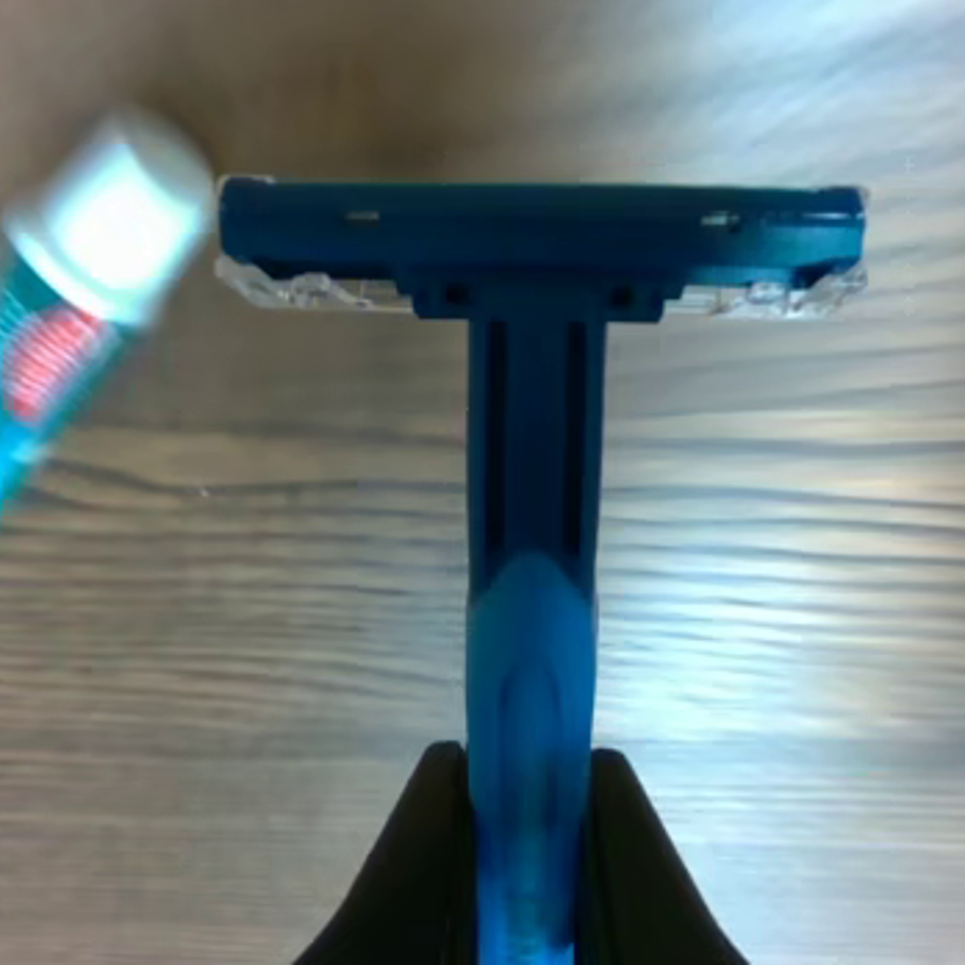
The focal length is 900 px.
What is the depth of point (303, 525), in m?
0.185
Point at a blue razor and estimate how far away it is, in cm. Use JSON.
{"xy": [544, 262], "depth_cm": 6.6}
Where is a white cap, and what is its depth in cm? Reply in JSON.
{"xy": [106, 231], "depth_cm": 14.3}
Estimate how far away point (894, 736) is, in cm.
20.1
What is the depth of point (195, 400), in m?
0.175
